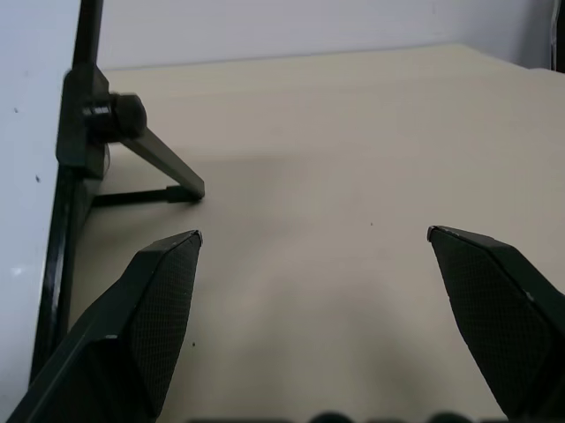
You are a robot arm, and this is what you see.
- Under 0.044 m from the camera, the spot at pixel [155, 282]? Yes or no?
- No.
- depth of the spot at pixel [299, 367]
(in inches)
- 4.8 in.
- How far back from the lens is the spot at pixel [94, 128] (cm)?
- 11.2 cm.
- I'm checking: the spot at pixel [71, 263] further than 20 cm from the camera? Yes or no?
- No.
